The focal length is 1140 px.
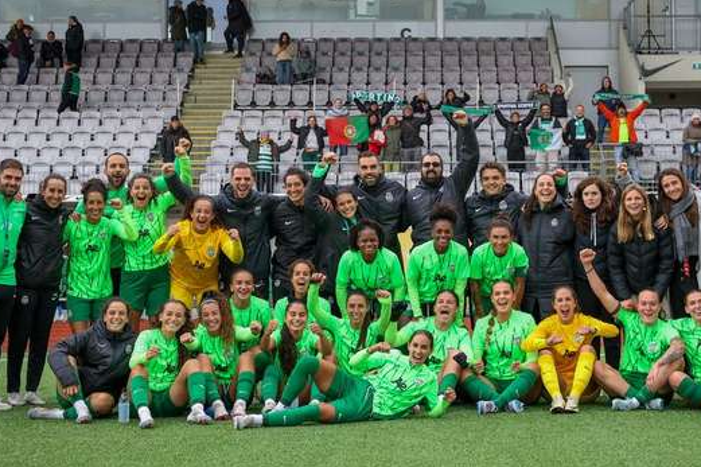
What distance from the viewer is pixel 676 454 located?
587cm

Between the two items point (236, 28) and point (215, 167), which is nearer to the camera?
point (215, 167)

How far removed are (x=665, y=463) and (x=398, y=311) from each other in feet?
11.4

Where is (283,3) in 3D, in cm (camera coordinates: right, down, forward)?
(-177, -605, 2987)

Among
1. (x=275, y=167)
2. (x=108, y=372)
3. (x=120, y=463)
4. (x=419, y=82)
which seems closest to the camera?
(x=120, y=463)

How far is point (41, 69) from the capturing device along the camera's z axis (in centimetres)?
2747

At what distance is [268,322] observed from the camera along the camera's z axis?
8.12 meters

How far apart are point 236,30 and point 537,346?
2178 cm

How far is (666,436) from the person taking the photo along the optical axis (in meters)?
6.48

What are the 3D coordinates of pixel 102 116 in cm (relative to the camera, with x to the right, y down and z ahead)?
(-520, -247, 2420)

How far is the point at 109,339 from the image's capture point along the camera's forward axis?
7.94 metres

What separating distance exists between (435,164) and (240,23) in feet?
66.2

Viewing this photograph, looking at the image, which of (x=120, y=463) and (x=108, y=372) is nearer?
(x=120, y=463)

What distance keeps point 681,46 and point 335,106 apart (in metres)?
10.4

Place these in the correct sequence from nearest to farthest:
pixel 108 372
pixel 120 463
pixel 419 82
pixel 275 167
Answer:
pixel 120 463, pixel 108 372, pixel 275 167, pixel 419 82

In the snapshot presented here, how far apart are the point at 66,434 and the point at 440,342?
270cm

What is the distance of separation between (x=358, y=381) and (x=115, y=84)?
67.3 feet

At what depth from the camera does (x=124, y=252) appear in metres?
8.80

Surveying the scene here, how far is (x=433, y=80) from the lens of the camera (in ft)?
86.0

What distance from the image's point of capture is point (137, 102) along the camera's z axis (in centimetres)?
2594

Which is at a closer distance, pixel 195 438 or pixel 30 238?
pixel 195 438

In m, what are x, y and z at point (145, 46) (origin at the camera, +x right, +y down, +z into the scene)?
(-5.13, -4.70, 28.75)

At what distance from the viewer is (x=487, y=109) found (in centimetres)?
1897
